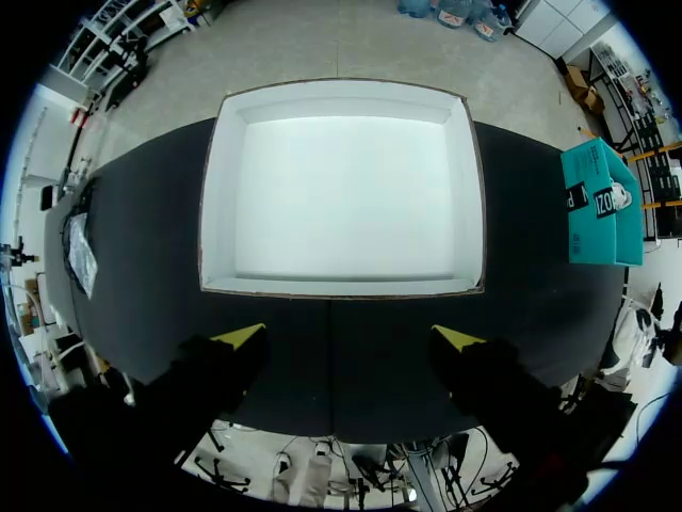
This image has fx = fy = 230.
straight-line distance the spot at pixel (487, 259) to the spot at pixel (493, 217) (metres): 0.08
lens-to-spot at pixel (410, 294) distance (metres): 0.25
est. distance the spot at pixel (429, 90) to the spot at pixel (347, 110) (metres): 0.14
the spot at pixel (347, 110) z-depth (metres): 0.33
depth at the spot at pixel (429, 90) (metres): 0.25
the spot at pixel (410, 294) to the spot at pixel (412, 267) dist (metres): 0.11
